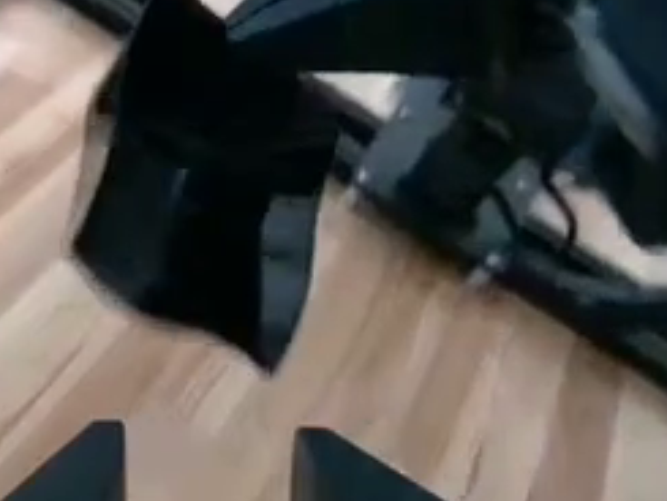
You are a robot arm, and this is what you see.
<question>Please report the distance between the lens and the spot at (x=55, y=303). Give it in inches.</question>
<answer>19.0 in.</answer>
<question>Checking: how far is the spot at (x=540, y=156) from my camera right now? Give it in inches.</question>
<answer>25.8 in.</answer>
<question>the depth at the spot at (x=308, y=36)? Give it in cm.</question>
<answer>24.3 cm.</answer>
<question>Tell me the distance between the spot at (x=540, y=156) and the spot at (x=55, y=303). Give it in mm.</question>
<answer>353 mm.</answer>
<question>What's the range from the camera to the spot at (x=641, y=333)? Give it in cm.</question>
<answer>68.7 cm.</answer>
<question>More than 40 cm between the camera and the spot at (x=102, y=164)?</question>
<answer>Nope.</answer>
